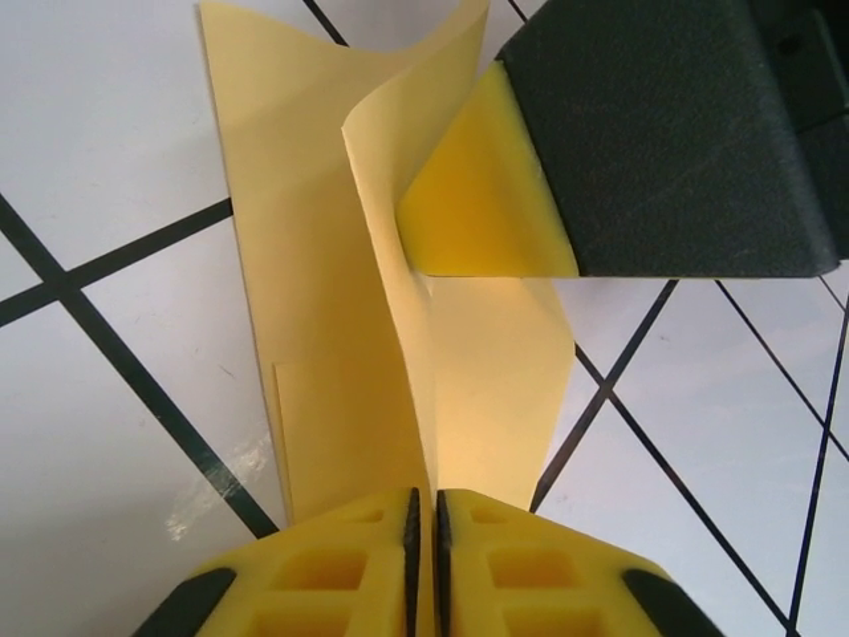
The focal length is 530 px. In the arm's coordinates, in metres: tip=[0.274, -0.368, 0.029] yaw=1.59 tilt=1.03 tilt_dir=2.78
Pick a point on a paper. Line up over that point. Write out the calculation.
Paper: pixel (405, 378)
Spot straight below the gripper: (379, 521)
Offset right in the picture ≈ 0.003 m
Offset up in the picture ≈ 0.030 m
Picture right, in the arm's axes = (cos(yaw), sin(yaw)) = (cos(1.59), sin(1.59)) = (-0.019, 1.000)
Picture up, in the arm's axes = (-sin(yaw), cos(yaw)) = (-1.000, -0.019)
Move = offset right × picture right + offset up × picture up = 0.003 × (-0.019, 1.000) + 0.030 × (-1.000, -0.019) = (-0.030, 0.002) m
Target = tip + move = (0.274, -0.368) + (-0.030, 0.002) = (0.244, -0.366) m
Distance to move = √((-0.030)² + 0.002²) = 0.030 m
Lined up before moving (within 0.02 m)? 0.030 ≥ 0.02, so no
